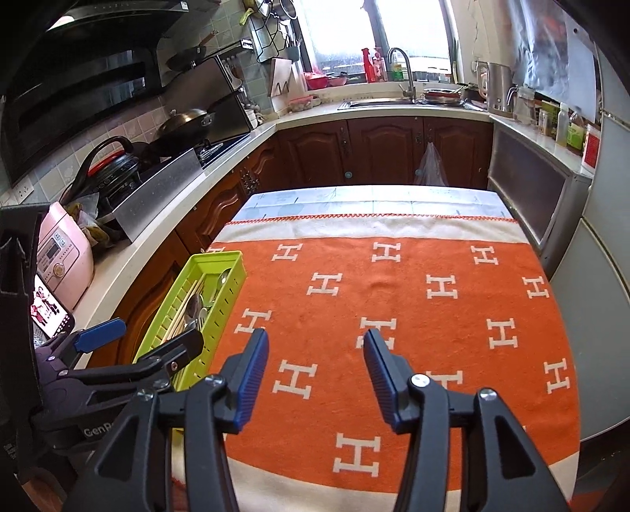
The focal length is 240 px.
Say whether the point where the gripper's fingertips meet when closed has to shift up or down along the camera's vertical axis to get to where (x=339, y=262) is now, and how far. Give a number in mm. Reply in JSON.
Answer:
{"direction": "up", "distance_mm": 50}

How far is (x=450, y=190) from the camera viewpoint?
491 millimetres

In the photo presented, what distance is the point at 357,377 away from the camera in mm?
253

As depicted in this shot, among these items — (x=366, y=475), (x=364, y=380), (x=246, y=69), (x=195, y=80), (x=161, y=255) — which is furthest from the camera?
(x=246, y=69)

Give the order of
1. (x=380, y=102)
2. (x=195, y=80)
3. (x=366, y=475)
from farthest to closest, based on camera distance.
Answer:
(x=380, y=102) → (x=195, y=80) → (x=366, y=475)

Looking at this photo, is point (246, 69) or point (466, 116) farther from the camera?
point (246, 69)

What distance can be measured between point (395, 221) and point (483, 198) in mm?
258

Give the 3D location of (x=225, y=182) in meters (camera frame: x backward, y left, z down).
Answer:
(-0.707, 0.295, -0.289)

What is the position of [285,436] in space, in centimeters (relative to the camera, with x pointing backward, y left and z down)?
(-21.7, 3.3, 17.9)

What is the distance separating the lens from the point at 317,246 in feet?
1.395

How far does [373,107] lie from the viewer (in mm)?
931

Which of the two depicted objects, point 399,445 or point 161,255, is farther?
point 161,255

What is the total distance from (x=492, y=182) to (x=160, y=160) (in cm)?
158.5

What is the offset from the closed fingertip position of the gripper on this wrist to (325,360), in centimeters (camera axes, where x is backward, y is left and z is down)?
(-14.7, -1.0, 7.0)

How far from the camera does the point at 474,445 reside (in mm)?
51

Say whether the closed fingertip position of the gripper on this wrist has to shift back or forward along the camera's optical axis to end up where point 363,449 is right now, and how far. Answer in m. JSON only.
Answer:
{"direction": "forward", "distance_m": 0.063}

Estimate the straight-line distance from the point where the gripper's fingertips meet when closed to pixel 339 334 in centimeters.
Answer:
17.6

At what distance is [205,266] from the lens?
0.423 metres

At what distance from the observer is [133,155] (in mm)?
519

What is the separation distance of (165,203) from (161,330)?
36.2cm

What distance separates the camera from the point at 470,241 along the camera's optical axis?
1.177 ft

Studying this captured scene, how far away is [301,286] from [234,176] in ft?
1.926

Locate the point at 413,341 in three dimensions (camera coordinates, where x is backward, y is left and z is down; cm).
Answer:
(-26.7, -11.8, 8.5)

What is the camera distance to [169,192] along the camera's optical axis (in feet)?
1.731

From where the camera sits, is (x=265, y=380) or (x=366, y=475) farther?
(x=265, y=380)

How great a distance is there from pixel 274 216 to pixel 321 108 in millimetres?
990

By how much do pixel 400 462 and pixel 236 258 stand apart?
1.240ft
